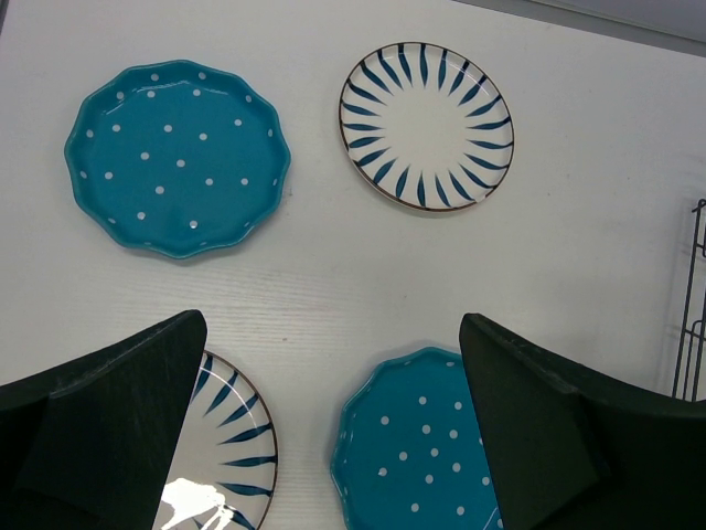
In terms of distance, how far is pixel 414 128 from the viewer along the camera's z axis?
474 millimetres

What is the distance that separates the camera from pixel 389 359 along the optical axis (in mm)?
421

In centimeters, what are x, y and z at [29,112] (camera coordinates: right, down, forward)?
(-30.1, -15.0, 40.1)

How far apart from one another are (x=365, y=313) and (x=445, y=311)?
84 mm

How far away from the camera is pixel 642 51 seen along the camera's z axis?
580mm

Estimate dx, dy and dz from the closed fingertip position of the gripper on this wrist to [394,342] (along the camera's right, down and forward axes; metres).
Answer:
(0.051, 0.053, 0.276)

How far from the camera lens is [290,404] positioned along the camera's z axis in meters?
0.394

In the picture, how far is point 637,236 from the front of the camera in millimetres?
513

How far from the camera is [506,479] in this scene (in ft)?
0.353

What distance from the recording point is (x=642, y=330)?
48.6 centimetres

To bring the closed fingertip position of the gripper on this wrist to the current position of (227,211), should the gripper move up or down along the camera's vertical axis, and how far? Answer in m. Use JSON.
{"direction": "up", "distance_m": 0.074}

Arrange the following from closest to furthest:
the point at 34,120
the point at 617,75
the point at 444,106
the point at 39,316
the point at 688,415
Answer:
the point at 688,415 → the point at 39,316 → the point at 34,120 → the point at 444,106 → the point at 617,75

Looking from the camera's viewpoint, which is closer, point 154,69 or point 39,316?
point 39,316

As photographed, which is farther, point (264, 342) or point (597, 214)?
point (597, 214)

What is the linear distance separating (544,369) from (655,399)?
0.069ft

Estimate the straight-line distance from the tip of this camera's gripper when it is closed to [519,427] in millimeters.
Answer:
70

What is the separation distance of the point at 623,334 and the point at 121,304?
52.3 cm

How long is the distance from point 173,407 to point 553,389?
0.100 m

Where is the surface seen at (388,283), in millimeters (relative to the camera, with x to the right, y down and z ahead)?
(41, 11, 438)

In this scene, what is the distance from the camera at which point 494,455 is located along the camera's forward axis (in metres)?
0.116

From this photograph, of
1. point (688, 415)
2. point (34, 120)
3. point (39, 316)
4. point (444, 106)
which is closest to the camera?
point (688, 415)

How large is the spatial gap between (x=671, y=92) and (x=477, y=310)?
43.1 cm

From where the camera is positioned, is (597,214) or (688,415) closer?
(688,415)

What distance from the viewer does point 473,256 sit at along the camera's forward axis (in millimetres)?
463

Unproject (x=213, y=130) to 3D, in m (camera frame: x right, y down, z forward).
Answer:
(-0.134, -0.139, 0.425)

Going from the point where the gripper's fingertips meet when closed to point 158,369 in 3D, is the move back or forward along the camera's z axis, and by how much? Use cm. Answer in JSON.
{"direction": "back", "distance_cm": 3.6}

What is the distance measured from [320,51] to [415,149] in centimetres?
15.4
